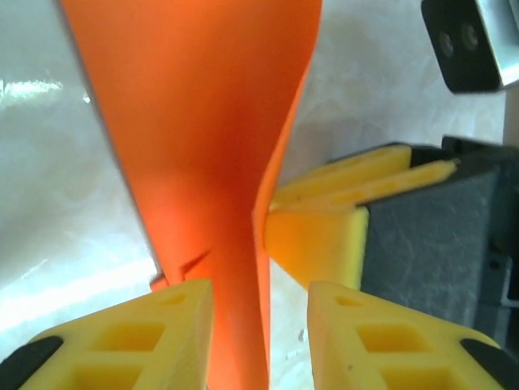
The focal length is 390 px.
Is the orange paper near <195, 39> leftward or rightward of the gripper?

left

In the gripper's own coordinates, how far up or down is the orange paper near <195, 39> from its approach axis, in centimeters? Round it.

up 5 cm

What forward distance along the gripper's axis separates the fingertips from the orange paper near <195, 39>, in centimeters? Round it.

6 cm

